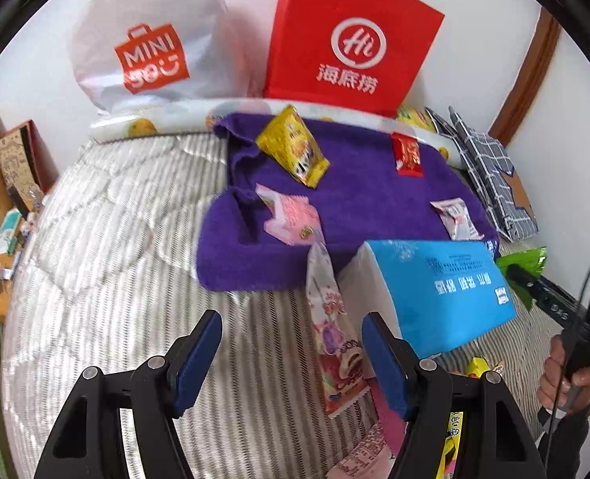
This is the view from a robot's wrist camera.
Depth estimate for pixel (265, 97), please. Measure in mm. Just the number. 353
Depth estimate for pixel (124, 316), please. Measure in mm. Just the number. 140
Depth estimate for pixel (422, 272), please. Measure in mm. Just the number. 145
Depth estimate for pixel (170, 149), please. Measure in mm. Just the number. 262
